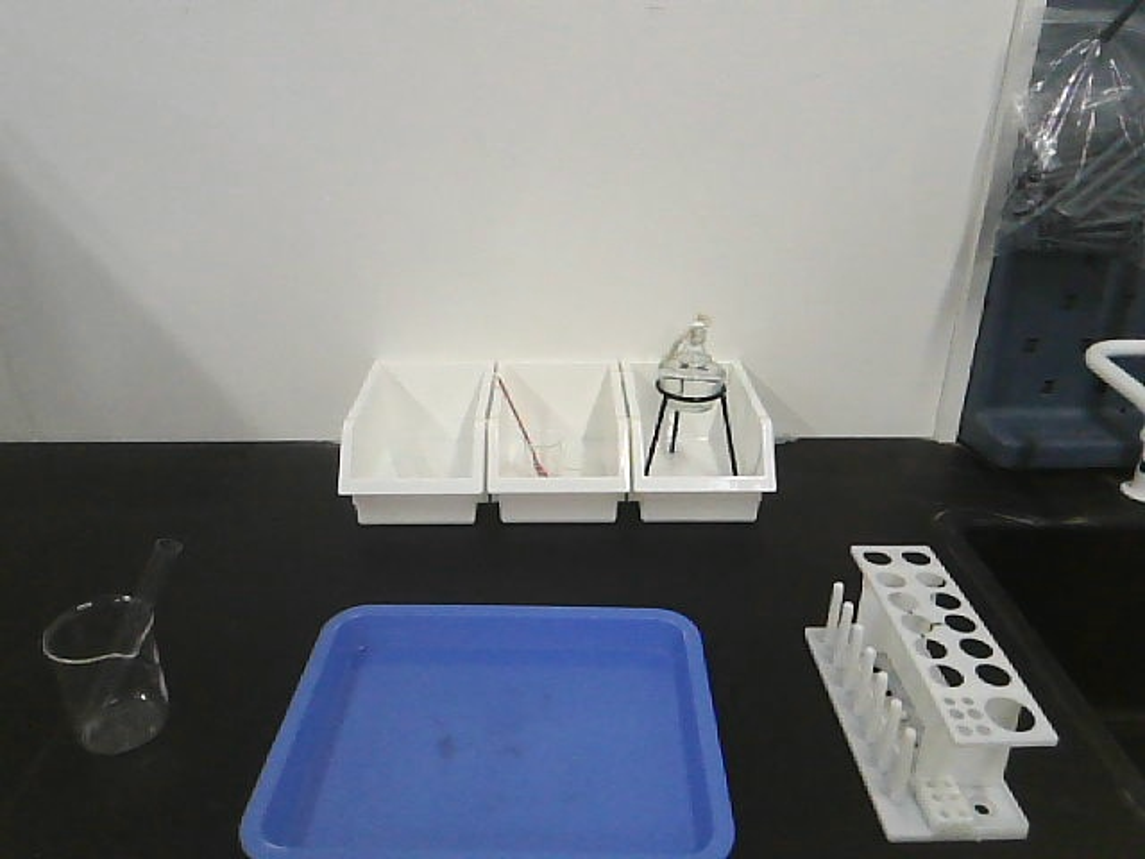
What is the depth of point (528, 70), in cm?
98.8
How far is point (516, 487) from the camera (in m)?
0.947
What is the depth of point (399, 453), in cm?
112.2
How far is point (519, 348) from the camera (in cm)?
111.9
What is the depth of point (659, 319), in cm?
110.4
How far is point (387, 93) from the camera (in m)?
0.997
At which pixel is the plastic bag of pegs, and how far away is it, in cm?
(1079, 185), 96.1 cm
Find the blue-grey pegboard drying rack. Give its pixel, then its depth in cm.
(1067, 274), 105.9 cm
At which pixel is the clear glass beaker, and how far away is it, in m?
(115, 689), 0.710 m
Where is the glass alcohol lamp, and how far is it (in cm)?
(691, 380), 101.6 cm
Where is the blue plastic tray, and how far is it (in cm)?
(394, 713), 72.7 cm
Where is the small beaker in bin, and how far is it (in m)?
(537, 455), 1.074 m
